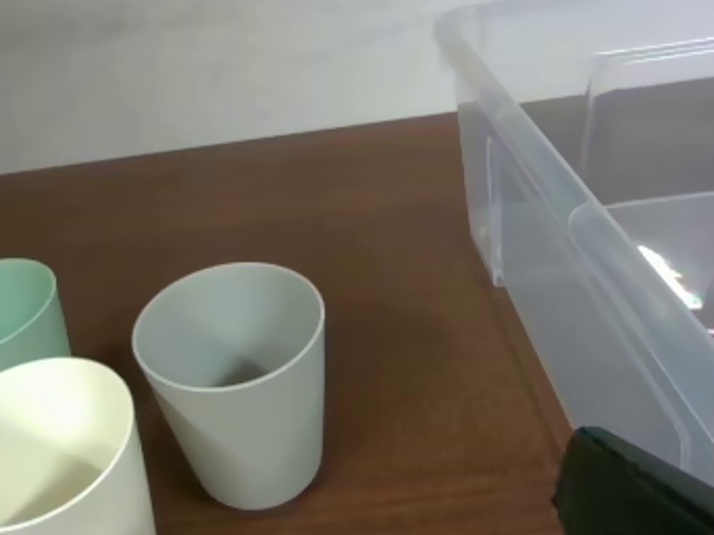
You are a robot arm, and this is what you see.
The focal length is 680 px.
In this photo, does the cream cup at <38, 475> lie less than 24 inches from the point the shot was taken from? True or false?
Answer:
true
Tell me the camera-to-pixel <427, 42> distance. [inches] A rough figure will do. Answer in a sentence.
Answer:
Pixel <427, 42> has a depth from the camera of 23 inches.
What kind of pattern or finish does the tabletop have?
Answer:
Dark brown, faint wood-like grain
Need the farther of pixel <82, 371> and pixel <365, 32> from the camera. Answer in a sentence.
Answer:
Of the two, pixel <82, 371> and pixel <365, 32>, the farther is pixel <365, 32>.
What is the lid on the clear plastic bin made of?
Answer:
The clear plastic bin has no lid in view; its top is open.
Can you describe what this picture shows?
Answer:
Three pale plastic-looking cups in green, cream and grey stand on a brown surface to the left of a clear plastic bin, with a light wall behind and a dark object in the lower right corner.
